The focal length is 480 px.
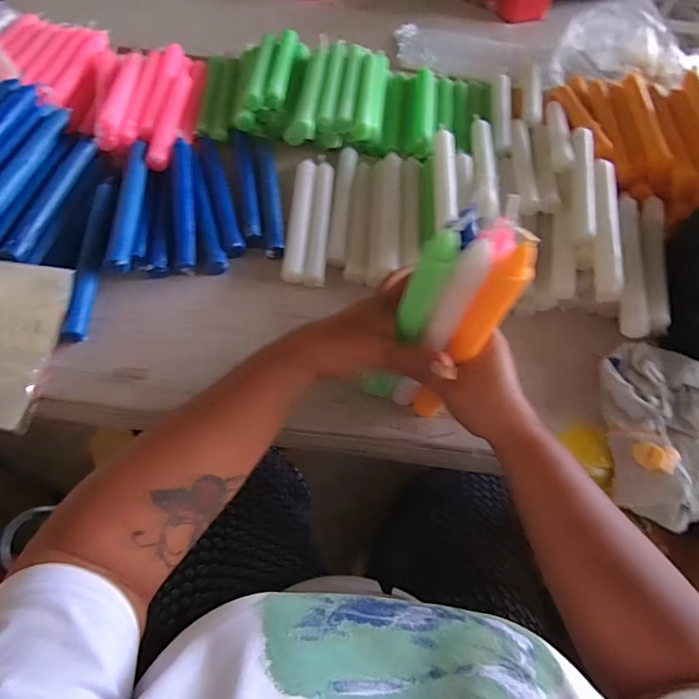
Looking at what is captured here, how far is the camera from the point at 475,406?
0.369 meters

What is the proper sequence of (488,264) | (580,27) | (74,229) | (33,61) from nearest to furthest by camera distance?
(488,264), (74,229), (33,61), (580,27)

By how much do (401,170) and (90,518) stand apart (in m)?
0.492

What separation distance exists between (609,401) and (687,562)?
24.3cm

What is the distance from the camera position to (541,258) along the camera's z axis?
53.9 centimetres

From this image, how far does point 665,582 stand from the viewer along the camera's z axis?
1.068 feet

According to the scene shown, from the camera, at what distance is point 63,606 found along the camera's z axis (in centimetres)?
24.1

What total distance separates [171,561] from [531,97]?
73.8 centimetres

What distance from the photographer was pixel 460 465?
17.69 inches

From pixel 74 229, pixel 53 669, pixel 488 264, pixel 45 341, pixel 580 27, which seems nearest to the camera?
pixel 53 669

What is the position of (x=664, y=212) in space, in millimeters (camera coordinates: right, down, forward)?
(374, -163, 587)

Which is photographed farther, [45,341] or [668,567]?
[45,341]

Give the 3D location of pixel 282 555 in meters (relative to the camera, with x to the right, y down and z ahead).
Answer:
(-0.074, 0.227, 0.520)

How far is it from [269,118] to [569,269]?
415 millimetres

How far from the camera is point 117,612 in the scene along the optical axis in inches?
10.27

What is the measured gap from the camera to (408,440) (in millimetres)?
447

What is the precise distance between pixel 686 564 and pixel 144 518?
58.0cm

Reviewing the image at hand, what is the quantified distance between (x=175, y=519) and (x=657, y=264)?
21.03 inches

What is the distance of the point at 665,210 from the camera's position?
60.4 cm

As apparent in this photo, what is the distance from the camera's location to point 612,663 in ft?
1.060

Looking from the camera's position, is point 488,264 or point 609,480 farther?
point 609,480

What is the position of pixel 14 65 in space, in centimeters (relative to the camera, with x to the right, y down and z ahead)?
(-44.1, -37.4, 60.4)

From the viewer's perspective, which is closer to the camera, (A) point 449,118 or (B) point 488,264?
(B) point 488,264
